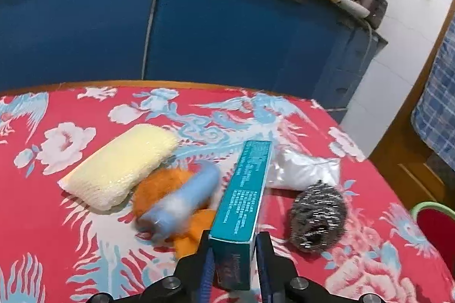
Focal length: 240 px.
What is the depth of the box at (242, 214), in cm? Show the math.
Actual size ≈ 2.0 cm
Edge pixels: (217, 210), (257, 217)
Size in pixels = √((257 − 217)² + (217 − 210)²) = 41 px
Depth = focal length × actual size ÷ size in pixels = 240 × 2.0 ÷ 41 = 11.7 cm
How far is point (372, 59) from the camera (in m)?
1.097
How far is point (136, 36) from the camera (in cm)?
40.4
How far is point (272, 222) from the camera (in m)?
0.180
